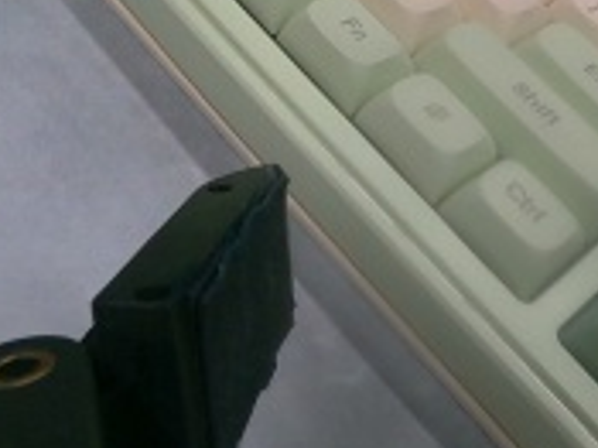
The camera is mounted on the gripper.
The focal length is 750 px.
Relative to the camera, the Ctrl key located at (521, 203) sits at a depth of 13 cm.
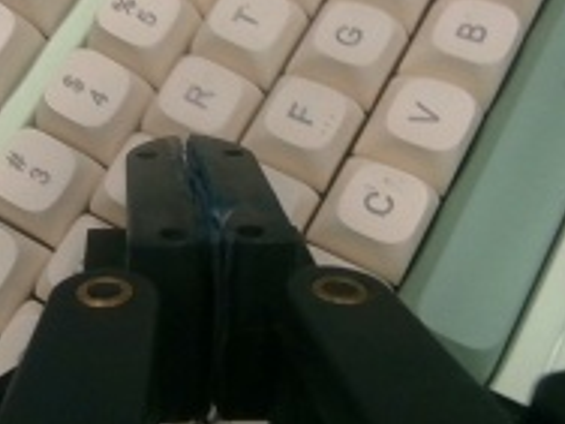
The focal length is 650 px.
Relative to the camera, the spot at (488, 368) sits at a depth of 11 cm.
